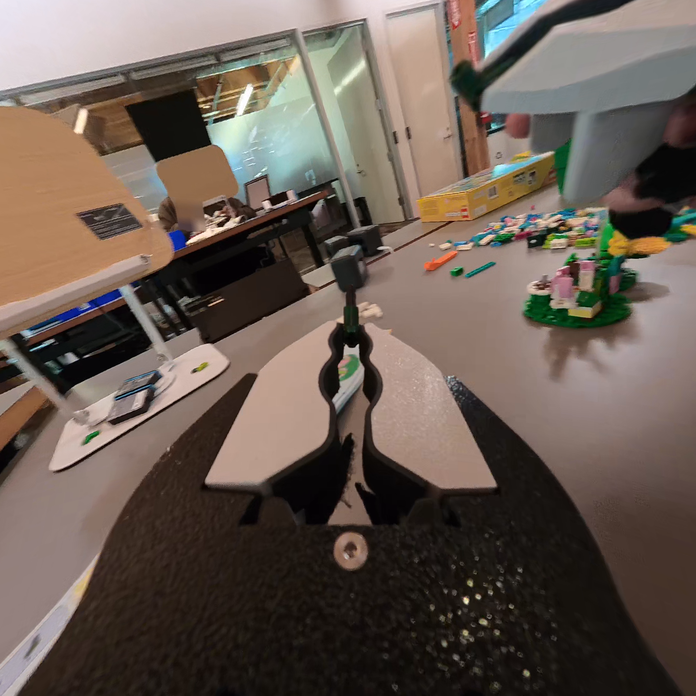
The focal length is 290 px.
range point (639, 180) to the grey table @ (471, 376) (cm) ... 15
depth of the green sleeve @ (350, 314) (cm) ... 13
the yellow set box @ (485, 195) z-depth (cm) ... 64
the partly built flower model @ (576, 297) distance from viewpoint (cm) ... 24
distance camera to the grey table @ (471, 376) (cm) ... 24
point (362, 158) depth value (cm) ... 475
